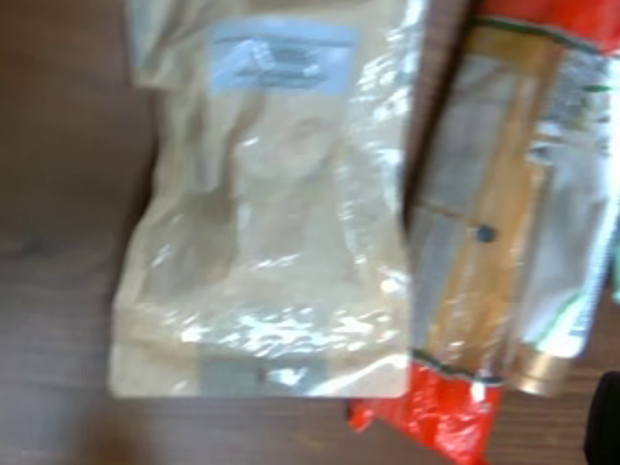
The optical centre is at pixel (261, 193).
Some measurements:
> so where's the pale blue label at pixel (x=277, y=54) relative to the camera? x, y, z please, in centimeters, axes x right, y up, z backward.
(0.8, 6.5, -27.9)
